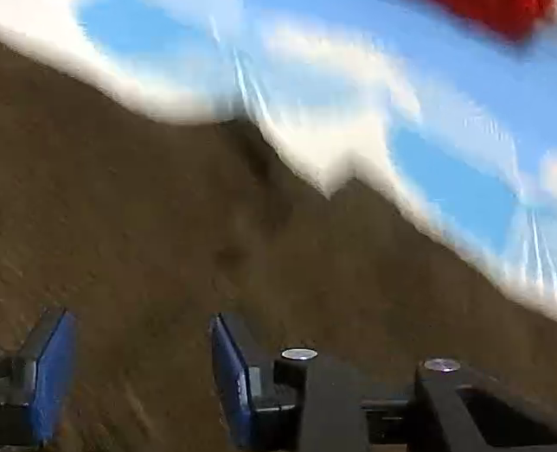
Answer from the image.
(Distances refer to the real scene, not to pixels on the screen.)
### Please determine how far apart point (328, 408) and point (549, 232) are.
About 50.0 cm.

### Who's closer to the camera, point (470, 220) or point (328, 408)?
Point (328, 408).

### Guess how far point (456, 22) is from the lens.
About 94.3 cm.

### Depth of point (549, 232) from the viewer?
About 52.8 cm.

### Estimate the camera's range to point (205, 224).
About 33.3 cm.

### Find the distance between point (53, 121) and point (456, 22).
About 76.1 cm.

